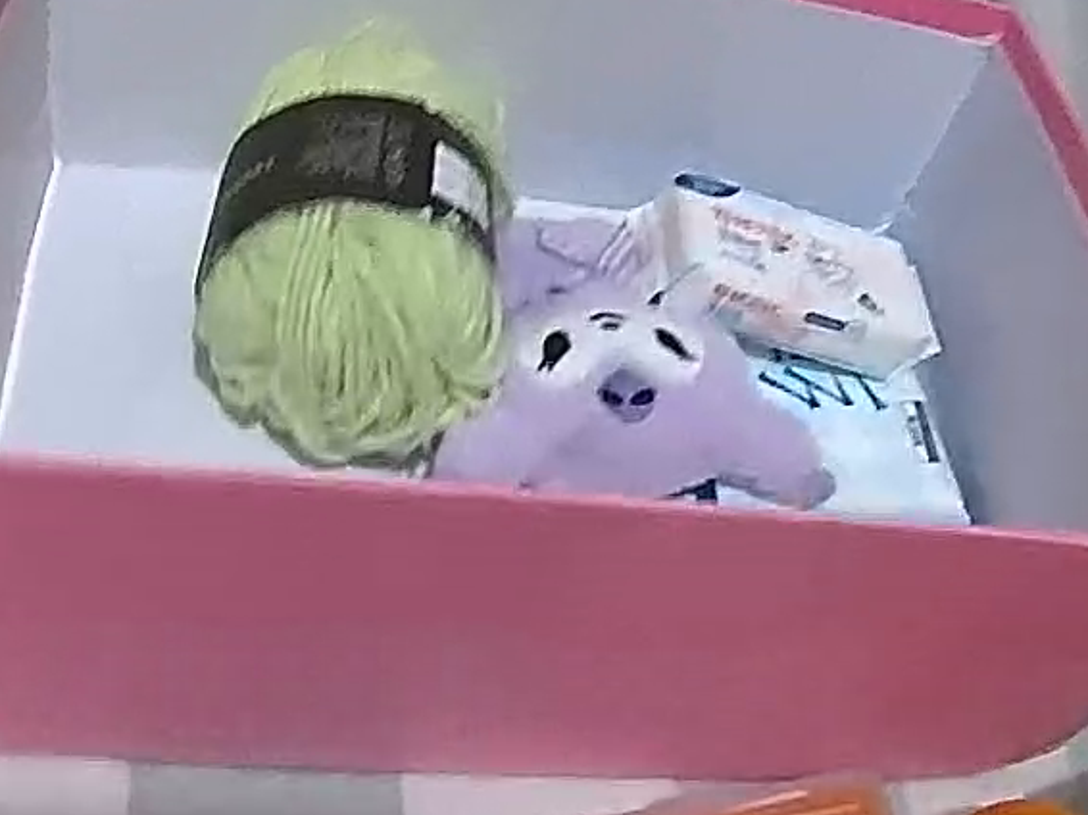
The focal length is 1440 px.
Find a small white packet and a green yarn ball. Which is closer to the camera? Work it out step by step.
Small white packet: pixel (789, 281), depth ≈ 38.8 cm
Green yarn ball: pixel (350, 333), depth ≈ 32.7 cm
Comparison: 32.7 < 38.8
Closer to the camera: green yarn ball
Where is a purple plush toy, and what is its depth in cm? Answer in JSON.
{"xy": [618, 393], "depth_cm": 36.1}
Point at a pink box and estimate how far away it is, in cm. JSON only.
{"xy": [116, 568], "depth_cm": 24.3}
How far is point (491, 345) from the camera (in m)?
0.348
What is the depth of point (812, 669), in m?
0.305
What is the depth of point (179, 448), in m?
0.359
